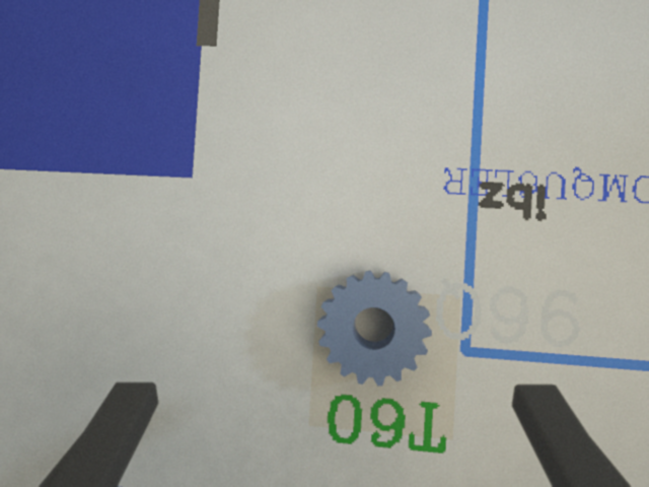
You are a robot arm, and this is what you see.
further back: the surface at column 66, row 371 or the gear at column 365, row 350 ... the surface at column 66, row 371
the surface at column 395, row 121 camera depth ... 19.6 cm
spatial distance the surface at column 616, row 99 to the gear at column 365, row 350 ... 13.0 cm
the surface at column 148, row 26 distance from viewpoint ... 20.8 cm
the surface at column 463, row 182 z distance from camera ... 19.2 cm
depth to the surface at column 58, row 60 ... 21.2 cm
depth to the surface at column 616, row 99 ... 18.7 cm
